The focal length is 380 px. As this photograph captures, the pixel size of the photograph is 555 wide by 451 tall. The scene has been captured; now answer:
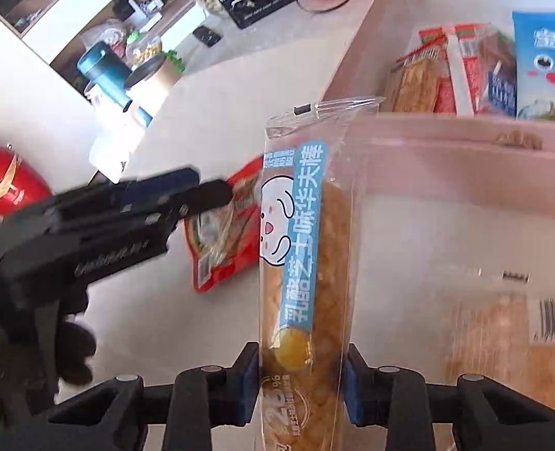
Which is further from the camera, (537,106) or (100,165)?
(100,165)

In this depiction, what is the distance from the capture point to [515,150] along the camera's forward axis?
14.8 cm

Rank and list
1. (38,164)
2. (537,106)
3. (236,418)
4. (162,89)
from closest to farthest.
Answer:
(236,418)
(537,106)
(162,89)
(38,164)

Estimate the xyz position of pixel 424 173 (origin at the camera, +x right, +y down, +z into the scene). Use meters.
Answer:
(0.079, -0.029, 0.196)

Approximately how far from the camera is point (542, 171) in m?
0.146

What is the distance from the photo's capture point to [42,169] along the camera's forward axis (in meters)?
1.537

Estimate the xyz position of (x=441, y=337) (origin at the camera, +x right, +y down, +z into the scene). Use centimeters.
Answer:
(8.1, 5.4, 17.2)

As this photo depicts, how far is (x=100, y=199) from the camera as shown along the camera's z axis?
24.3 centimetres

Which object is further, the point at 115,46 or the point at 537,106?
the point at 115,46

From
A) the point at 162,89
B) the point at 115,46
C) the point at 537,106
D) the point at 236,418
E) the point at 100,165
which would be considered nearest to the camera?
the point at 236,418

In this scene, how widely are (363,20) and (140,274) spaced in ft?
0.877

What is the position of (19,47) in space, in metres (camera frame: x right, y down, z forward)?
(-1.124, -0.800, 1.259)

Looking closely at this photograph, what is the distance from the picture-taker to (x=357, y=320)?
0.200 metres

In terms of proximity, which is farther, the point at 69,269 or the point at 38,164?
the point at 38,164

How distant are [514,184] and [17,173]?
5.105 feet

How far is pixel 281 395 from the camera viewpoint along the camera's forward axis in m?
0.111

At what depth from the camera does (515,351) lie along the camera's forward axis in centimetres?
12.2

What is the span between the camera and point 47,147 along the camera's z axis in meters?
1.520

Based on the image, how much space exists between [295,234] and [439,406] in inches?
2.56

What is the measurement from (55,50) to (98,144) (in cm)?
101.4

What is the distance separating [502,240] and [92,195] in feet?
0.827

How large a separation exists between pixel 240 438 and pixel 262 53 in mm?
387

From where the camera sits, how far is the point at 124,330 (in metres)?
0.291
